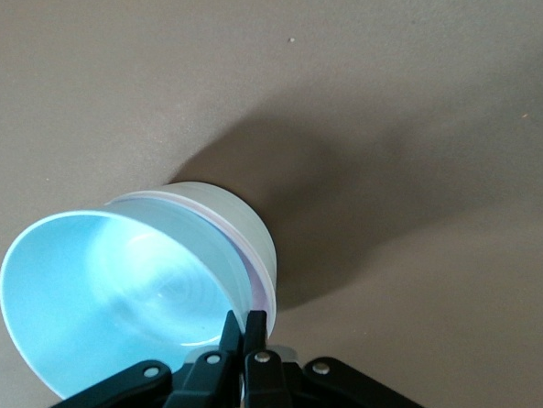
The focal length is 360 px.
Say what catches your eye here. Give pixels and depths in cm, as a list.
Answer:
- light blue bowl (113,274): 19.0 cm
- pink bowl (255,281): 16.5 cm
- white bowl (240,222): 17.9 cm

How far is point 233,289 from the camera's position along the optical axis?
14.3cm

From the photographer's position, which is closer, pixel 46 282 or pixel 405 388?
pixel 46 282

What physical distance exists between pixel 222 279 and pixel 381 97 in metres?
0.112

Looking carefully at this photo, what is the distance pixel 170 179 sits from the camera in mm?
216

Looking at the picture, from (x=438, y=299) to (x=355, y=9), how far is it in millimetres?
156

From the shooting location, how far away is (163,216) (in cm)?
14.4

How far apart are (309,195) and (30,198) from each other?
20.1 centimetres

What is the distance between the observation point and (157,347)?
0.643 ft

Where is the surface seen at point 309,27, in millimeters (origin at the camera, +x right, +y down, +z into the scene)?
(18, -84, 166)

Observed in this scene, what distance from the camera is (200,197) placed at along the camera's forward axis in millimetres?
182

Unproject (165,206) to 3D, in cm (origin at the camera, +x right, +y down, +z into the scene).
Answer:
(-4.6, 0.1, 15.2)

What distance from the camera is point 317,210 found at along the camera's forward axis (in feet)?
0.649

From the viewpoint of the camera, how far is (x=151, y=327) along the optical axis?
0.649 ft

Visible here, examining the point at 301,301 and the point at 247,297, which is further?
the point at 301,301

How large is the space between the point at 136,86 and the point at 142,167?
4.8 centimetres

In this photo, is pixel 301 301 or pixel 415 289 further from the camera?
pixel 301 301

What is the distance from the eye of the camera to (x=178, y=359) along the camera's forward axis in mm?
193
